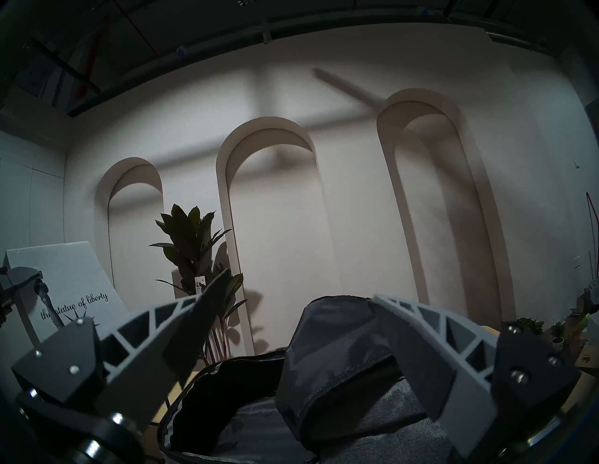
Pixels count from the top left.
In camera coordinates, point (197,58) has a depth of 1924 mm.
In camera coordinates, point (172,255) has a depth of 1454 mm.
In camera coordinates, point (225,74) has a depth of 1862 mm.
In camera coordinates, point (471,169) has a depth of 1729 mm.
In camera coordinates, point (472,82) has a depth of 1642 mm.
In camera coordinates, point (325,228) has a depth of 1828 mm.
